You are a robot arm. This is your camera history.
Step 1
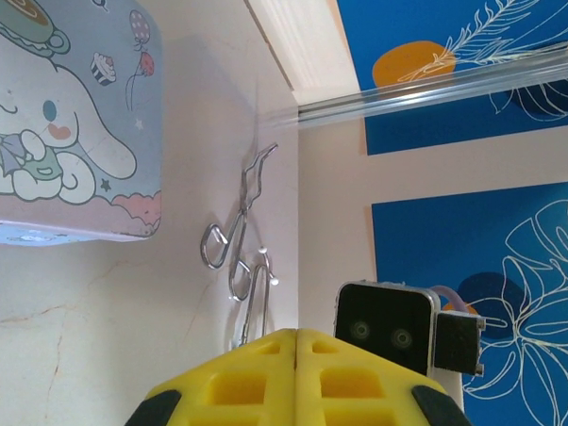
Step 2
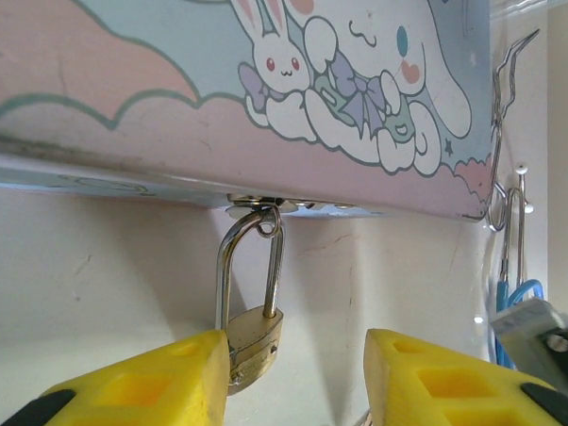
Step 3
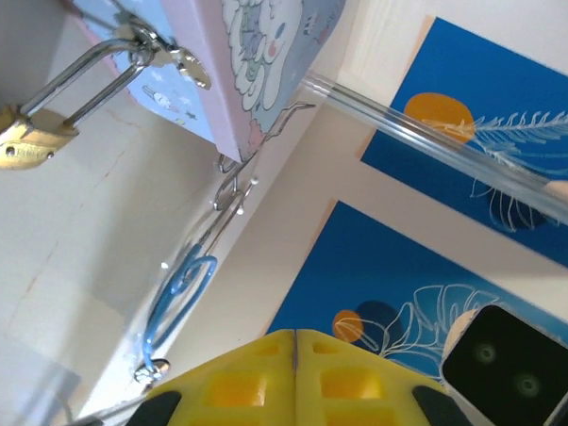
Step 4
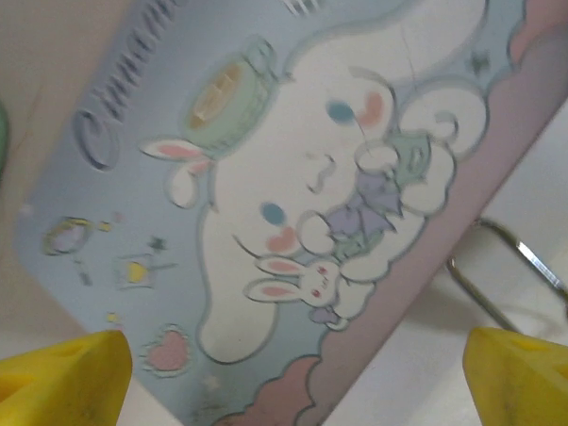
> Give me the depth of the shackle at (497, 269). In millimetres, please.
156 millimeters
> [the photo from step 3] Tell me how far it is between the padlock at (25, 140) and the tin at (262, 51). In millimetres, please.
98 millimeters
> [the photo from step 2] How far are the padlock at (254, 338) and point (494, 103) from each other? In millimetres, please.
364 millimeters
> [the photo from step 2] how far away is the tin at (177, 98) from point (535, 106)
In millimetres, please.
574 millimeters
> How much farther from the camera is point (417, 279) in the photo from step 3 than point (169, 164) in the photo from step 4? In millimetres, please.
644 millimeters
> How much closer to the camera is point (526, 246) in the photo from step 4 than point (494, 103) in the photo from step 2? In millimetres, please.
216 millimeters
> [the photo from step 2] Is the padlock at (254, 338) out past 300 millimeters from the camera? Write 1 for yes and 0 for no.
0
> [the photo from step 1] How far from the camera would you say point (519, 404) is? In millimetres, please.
553 millimeters
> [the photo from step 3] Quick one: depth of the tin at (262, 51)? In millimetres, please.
156 millimeters
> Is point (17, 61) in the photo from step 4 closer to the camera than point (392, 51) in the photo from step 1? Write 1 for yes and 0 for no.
1
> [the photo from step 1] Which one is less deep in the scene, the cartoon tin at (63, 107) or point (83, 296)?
the cartoon tin at (63, 107)
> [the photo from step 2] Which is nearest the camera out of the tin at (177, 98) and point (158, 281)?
the tin at (177, 98)
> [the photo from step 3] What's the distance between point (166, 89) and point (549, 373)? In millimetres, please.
197 millimeters
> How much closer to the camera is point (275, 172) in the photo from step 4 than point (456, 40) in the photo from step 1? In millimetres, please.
564 millimeters
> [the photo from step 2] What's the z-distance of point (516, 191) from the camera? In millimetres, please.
397 millimeters
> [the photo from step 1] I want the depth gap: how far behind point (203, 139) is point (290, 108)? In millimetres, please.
324 millimeters
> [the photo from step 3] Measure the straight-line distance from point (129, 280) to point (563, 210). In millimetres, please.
898 millimeters
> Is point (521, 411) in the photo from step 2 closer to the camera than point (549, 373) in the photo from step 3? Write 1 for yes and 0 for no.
1
